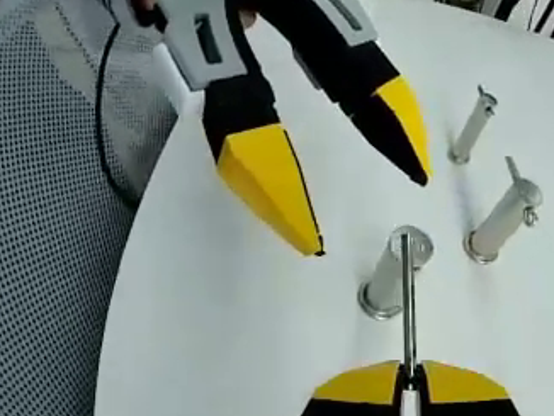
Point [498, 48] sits 38.2 centimeters from the camera.
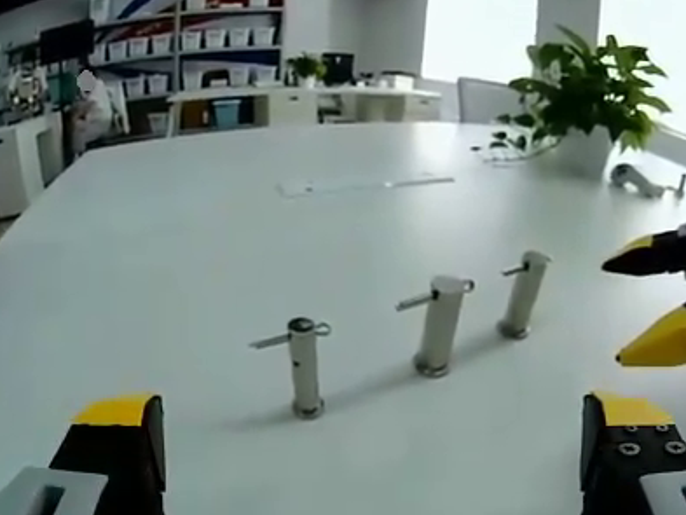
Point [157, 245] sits 36.3 centimeters from the camera.
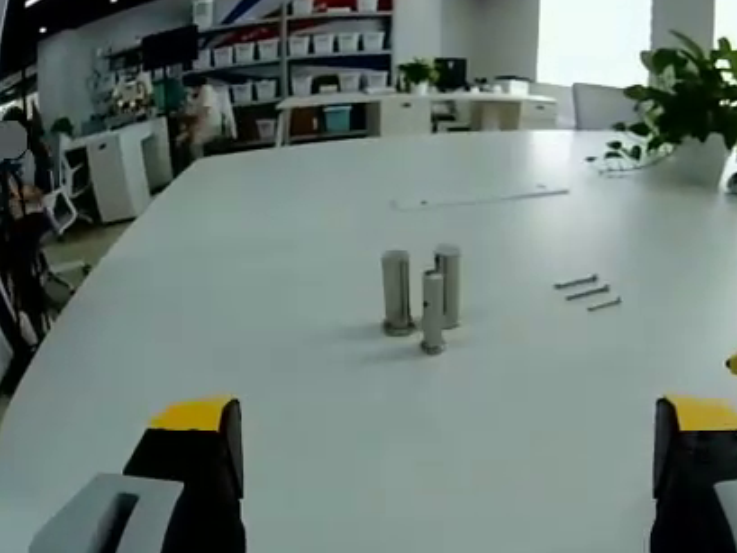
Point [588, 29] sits 280.5 centimeters from the camera.
